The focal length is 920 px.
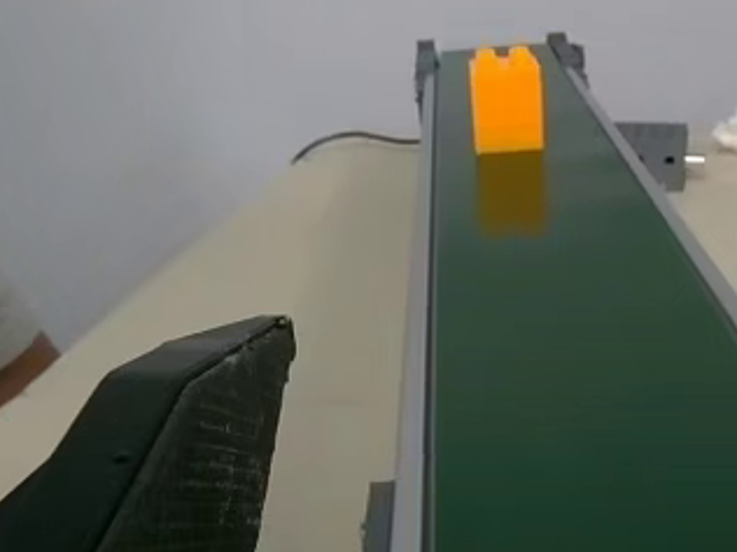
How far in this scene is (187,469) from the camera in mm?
77

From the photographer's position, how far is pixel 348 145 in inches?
28.71

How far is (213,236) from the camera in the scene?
1.958 feet

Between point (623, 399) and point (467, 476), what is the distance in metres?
0.041

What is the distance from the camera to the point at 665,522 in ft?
0.489

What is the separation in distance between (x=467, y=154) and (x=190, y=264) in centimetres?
21.9

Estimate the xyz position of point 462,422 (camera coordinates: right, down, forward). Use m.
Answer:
(0.019, 0.029, 0.184)

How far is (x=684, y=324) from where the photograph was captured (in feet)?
0.701

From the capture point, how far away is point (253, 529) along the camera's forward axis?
9.2 cm

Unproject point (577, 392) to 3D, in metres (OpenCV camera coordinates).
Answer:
(0.044, 0.025, 0.192)

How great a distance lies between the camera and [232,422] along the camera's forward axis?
0.089 meters

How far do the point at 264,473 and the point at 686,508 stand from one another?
3.35 inches

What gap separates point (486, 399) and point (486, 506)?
3.7cm

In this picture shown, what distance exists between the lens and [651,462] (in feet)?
0.543

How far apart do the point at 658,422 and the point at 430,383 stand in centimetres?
5.0

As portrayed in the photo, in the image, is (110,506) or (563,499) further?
(563,499)

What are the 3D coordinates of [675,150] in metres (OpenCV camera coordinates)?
(0.193, -0.080, 0.563)

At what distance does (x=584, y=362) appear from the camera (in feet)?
0.668

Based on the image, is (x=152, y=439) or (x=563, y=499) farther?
(x=563, y=499)
